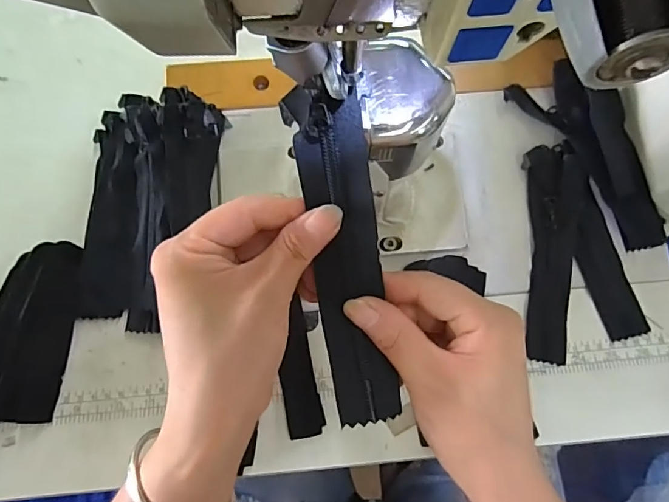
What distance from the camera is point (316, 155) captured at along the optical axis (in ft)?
0.711

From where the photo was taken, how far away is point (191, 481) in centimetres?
21.0

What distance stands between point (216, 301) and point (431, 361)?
0.340 ft

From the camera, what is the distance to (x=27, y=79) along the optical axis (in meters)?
0.446

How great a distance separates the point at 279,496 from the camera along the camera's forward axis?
1.565ft

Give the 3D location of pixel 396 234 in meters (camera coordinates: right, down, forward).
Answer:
(0.050, -0.013, 0.373)

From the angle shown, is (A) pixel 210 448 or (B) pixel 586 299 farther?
(B) pixel 586 299

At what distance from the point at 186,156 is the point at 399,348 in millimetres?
236

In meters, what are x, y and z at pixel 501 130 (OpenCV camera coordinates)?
(0.143, -0.103, 0.396)

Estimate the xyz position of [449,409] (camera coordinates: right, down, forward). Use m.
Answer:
(0.053, 0.073, 0.214)

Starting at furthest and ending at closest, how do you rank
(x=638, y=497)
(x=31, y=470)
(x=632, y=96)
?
(x=638, y=497) → (x=632, y=96) → (x=31, y=470)

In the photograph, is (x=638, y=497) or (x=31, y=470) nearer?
(x=31, y=470)

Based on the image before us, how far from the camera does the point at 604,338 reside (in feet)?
1.182

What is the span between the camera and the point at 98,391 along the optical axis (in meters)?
0.357

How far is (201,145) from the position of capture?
37.5cm

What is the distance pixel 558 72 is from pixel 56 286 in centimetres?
44.5

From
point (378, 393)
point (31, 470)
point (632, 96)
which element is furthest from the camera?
point (632, 96)

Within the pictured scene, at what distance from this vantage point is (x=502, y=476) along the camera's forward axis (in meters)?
0.207

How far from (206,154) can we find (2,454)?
26.7 centimetres

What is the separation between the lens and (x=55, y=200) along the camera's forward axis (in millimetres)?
407

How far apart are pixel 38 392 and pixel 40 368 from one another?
0.017 metres

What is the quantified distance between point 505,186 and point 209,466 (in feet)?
1.012

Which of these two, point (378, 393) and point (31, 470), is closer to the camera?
point (378, 393)
